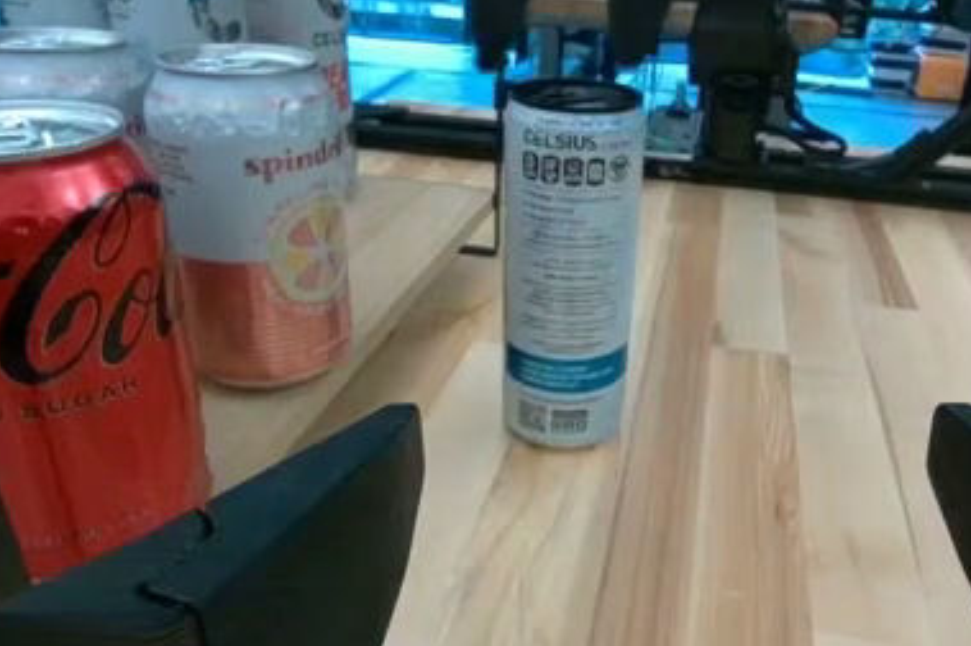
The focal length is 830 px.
do i go right to grab the red cans at column 19, row 329? Answer in JSON.
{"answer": false}

In the direction the gripper is pointing, how far off is the tall white can at column 564, row 262? Give it in mm. A rough figure will do. Answer in JSON.
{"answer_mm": 217}

How much does the wrist need to advance for the fingertips to be even with the red cans at column 19, row 329? Give it in mm. A rough figure will do. Answer in JSON.
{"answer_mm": 81}

Relative to my fingertips, how far to the side is the tall white can at column 564, row 262? Give it in mm. A rough figure will do. Answer in JSON. Positive means right.
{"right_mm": -25}

